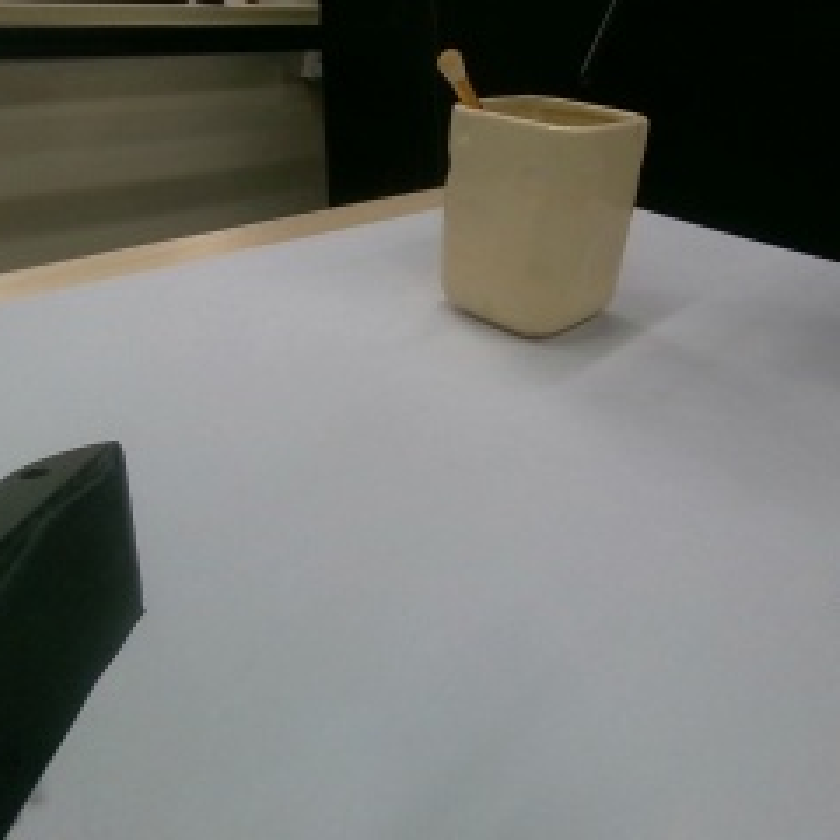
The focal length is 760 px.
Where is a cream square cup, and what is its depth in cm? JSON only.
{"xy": [544, 148], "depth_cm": 35.3}
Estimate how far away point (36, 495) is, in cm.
7.6
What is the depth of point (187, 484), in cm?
27.8
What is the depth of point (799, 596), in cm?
24.8
